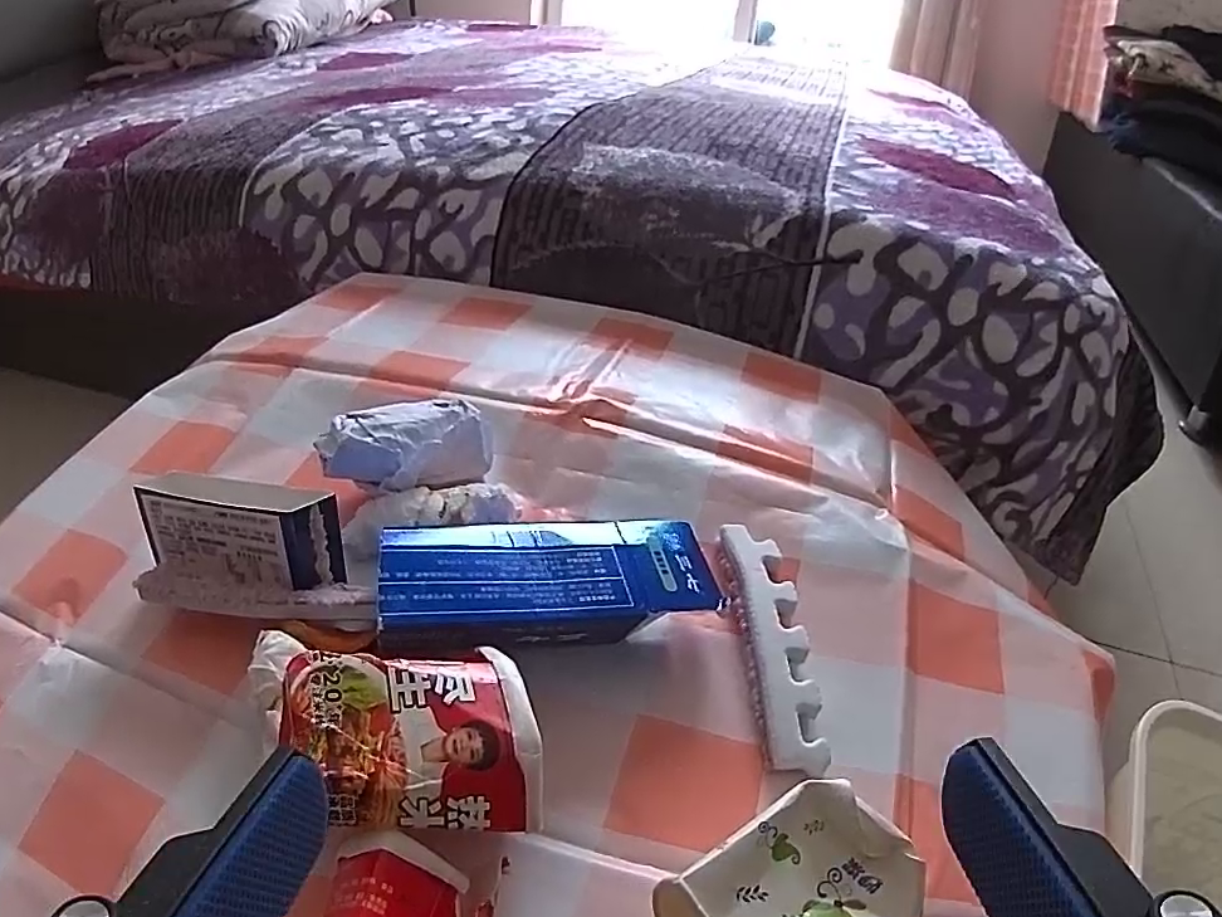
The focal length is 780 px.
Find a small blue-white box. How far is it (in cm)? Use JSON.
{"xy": [562, 579], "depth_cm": 31.6}
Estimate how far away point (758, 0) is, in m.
2.101
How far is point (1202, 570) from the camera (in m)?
0.843
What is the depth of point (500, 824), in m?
0.238
